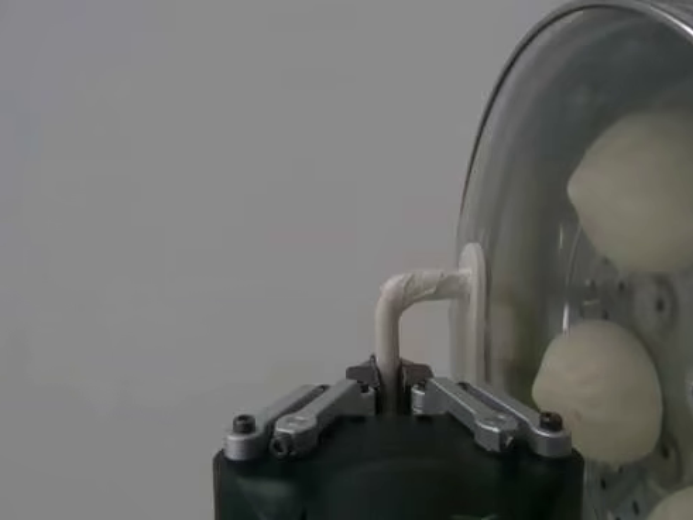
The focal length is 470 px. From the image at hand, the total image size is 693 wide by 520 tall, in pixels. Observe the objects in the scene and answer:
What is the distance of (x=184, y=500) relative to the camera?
466 millimetres

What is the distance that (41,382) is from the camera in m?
0.474

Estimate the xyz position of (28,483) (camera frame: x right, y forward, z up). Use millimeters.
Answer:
(-311, 456, -219)

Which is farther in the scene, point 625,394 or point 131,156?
point 131,156

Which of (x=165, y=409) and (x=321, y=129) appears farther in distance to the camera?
(x=321, y=129)

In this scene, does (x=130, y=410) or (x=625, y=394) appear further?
(x=130, y=410)

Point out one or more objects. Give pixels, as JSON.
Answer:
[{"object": "cover", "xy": [513, 212]}]

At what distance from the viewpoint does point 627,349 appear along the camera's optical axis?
254mm

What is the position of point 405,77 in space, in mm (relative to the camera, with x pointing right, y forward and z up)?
(74, 576, 225)

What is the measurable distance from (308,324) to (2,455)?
325 mm

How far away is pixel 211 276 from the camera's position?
50.1 cm

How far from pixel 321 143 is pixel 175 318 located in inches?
10.02

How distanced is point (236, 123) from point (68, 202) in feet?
0.661

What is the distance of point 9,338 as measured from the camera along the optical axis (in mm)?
481

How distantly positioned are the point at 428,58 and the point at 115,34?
377 mm

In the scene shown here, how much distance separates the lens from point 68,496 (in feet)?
1.499

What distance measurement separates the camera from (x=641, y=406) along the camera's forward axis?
0.254 meters

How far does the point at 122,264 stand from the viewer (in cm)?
49.9
